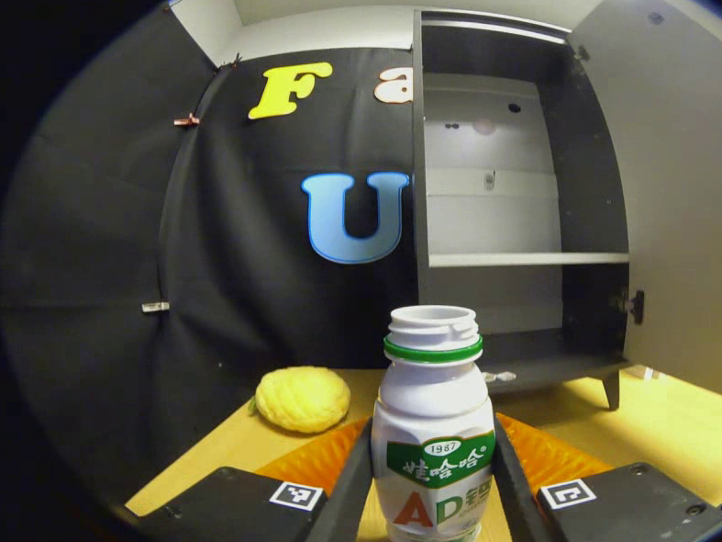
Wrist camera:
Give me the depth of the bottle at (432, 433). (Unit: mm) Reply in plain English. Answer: Looks like 87 millimeters.
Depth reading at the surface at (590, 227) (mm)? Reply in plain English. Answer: About 460 millimeters.
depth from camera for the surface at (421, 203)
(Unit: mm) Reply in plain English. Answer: The camera is 362 millimeters from the surface at (421, 203).
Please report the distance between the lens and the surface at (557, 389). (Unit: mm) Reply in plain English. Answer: Close to 477 millimeters.
